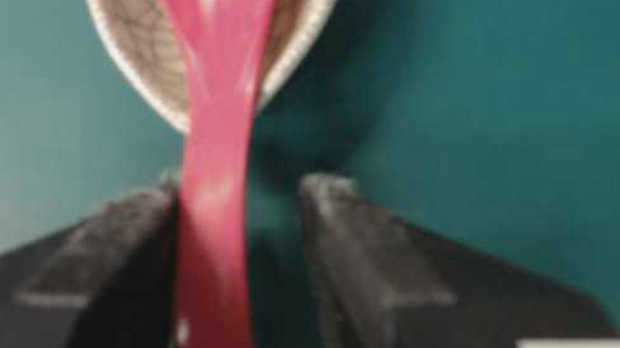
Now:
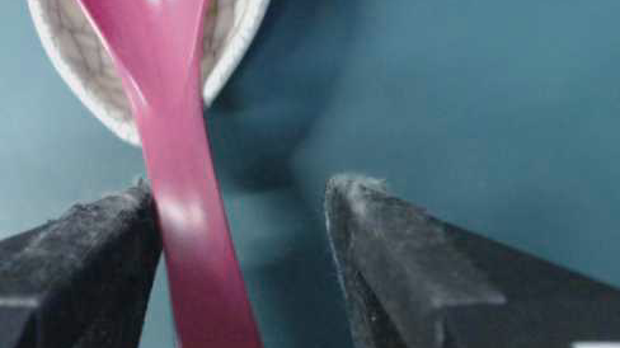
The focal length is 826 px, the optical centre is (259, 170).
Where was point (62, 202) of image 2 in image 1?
[101, 199]
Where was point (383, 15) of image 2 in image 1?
[442, 29]
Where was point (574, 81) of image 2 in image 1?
out of view
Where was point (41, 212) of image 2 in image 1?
[78, 209]
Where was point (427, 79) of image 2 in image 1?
[487, 94]
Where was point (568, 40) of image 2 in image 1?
out of view
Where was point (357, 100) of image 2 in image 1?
[414, 112]
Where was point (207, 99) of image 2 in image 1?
[267, 95]
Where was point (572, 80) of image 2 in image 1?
out of view
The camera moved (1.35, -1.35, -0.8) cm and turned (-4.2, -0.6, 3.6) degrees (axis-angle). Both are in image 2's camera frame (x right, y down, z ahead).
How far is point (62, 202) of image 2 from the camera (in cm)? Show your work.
Match in image 1: (101, 199)
Lens distortion: small
Corrected for the turn = (101, 199) rotated by (4.2, 0.6, -3.6) degrees = (110, 148)
Disparity in y = 148 - 202 = -54 px
Pixels from centre = 148 - 170 = -22 px
Depth = (focal length * move down - pixels from centre * move ahead) / disparity = (826 * (-1.35) - (-22) * (-0.8)) / (-54) = (-1115.1 - 17.6) / (-54) = -1132.7 / (-54) = 21.0 cm
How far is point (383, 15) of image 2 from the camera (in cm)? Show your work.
Match in image 1: (442, 29)
Lens distortion: small
Corrected for the turn = (442, 29) rotated by (4.2, 0.6, -3.6) degrees = (443, -46)
Disparity in y = -46 - 15 = -61 px
Pixels from centre = -46 - 170 = -216 px
Depth = (focal length * move down - pixels from centre * move ahead) / disparity = (826 * (-1.35) - (-216) * (-0.8)) / (-61) = (-1115.1 - 172.8) / (-61) = -1287.9 / (-61) = 21.1 cm
